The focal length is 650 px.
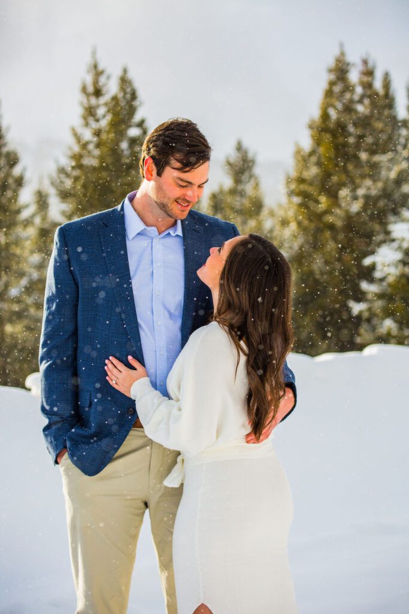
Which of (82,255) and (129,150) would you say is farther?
(129,150)

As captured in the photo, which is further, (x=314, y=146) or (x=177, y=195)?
(x=314, y=146)

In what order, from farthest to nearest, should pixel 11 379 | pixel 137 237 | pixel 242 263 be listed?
pixel 11 379, pixel 137 237, pixel 242 263

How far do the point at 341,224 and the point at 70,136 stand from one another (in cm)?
810

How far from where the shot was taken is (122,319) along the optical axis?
2.12m

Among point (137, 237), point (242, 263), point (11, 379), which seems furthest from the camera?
point (11, 379)

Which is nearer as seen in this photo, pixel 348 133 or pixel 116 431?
pixel 116 431

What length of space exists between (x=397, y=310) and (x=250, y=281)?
48.7 feet

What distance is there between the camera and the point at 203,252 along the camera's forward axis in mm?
2287

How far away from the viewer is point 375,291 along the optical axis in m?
16.5

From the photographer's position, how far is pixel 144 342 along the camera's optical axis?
215 centimetres

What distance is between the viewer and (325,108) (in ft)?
60.9

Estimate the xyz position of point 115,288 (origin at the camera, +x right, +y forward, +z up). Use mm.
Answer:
(-292, 2133, 62)

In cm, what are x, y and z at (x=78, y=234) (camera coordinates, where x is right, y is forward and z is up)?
(-43, 220, 25)

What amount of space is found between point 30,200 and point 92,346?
706 inches

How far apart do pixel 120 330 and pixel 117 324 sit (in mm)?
20

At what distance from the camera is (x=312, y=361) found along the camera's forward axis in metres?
5.93

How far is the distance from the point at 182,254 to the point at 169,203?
0.19 m

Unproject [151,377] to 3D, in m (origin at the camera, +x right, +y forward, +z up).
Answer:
(-0.18, 2.14, -0.23)

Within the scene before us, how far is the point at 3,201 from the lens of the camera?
60.6ft

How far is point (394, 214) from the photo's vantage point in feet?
56.4

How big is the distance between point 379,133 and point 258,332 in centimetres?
1727

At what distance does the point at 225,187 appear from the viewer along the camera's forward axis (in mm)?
21703
